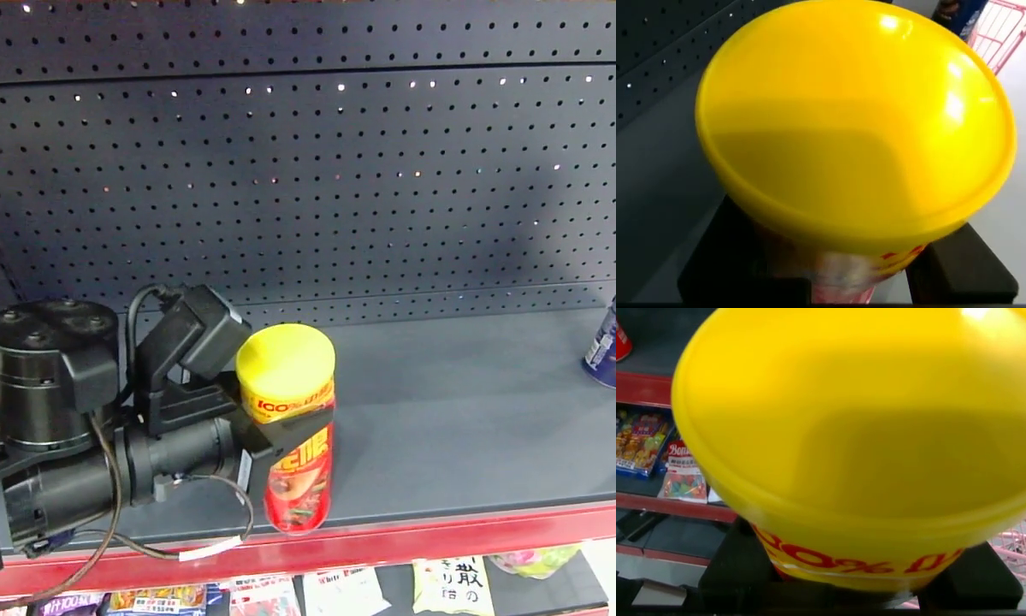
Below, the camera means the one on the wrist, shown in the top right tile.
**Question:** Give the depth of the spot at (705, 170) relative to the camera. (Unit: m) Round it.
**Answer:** 0.29

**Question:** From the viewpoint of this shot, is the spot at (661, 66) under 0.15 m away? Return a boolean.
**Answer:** false

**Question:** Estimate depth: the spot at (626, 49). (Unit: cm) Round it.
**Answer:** 29

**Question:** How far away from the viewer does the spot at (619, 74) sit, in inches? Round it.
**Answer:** 12

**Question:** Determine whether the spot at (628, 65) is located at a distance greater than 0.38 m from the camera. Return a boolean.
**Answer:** false

